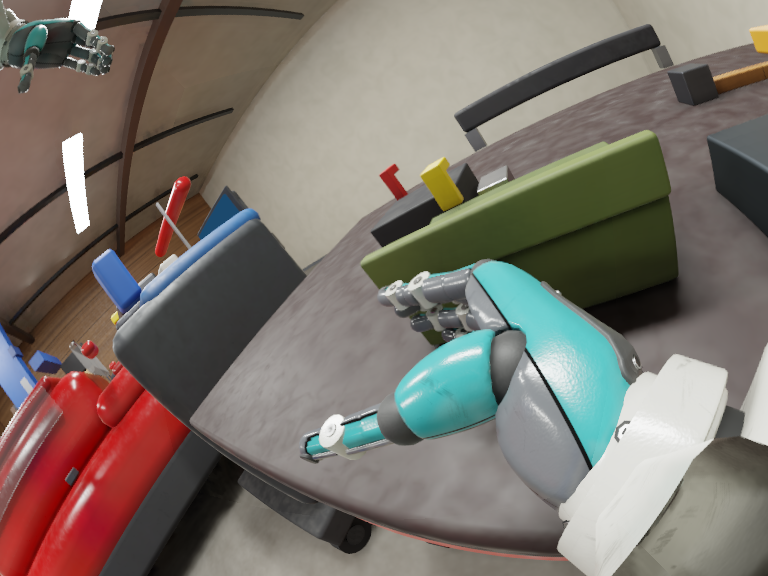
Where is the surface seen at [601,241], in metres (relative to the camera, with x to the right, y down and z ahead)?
(0.109, -0.023, 0.119)

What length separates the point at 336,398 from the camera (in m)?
0.241

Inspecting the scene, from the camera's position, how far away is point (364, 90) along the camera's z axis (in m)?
4.353

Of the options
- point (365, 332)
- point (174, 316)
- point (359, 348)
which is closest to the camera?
point (359, 348)

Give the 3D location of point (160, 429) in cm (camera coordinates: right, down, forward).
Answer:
(-133.9, 84.8, 126.7)

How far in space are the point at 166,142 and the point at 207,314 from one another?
5.417 meters

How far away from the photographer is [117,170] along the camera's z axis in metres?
3.230

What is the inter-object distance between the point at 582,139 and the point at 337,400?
19.34 inches

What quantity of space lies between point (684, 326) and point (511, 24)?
504.7 centimetres

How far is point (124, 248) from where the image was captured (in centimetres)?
533.6

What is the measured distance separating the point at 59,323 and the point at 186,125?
5.579 metres

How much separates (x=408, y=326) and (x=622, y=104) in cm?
58.7

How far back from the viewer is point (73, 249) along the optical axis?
3466mm

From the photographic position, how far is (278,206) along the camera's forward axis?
22.392ft

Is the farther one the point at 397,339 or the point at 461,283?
the point at 397,339

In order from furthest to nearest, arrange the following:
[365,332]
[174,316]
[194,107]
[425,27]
[194,107]
[425,27]
[174,316]
[365,332]

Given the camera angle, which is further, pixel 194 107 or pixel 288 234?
pixel 288 234

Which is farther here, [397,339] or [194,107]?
[194,107]

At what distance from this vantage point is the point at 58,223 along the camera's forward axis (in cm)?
256.5

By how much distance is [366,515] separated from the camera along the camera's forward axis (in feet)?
0.432

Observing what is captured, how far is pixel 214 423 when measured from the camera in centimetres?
37.2

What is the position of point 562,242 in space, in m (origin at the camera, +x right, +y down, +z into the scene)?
(0.090, -0.023, 0.129)

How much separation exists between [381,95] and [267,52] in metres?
2.243
